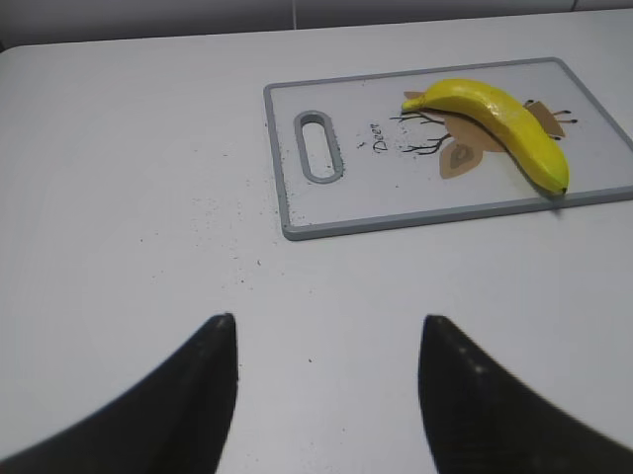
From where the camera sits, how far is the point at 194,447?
8.7cm

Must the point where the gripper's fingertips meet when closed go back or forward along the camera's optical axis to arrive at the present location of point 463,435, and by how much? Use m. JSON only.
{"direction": "back", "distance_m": 0.032}

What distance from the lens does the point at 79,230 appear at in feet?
1.42

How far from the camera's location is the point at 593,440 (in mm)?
69

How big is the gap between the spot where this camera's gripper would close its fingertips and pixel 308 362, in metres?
0.24

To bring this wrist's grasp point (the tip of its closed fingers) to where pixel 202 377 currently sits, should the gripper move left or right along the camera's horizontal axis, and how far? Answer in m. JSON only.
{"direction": "left", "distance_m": 0.024}

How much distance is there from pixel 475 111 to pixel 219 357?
461 millimetres

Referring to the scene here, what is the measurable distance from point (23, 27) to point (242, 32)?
28.7 cm

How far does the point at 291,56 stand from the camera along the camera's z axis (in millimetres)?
610

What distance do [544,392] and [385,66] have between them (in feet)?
1.34

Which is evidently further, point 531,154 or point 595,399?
point 531,154

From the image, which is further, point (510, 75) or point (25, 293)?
point (510, 75)

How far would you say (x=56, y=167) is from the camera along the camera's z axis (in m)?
0.48

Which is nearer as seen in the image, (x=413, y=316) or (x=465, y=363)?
(x=465, y=363)

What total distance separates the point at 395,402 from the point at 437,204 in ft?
0.61

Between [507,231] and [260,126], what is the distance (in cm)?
27.2

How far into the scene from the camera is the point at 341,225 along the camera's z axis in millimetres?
429

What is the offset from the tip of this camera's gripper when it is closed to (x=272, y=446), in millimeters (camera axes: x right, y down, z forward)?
(-33, 113, 197)

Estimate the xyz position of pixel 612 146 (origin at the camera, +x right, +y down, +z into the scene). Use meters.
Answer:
(0.296, -0.077, 0.495)

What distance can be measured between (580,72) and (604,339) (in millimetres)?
362

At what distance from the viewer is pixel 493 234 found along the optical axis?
43.0 centimetres

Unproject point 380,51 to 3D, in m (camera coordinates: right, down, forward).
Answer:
(0.077, -0.217, 0.618)

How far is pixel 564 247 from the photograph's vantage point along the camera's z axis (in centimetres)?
42.2

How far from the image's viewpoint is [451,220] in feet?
1.44

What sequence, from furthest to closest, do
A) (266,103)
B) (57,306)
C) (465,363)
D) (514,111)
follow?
(266,103) → (514,111) → (57,306) → (465,363)

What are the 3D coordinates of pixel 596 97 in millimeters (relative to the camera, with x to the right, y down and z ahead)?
(315, -143, 556)

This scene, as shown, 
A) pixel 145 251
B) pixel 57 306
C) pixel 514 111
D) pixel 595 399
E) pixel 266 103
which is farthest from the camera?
pixel 266 103
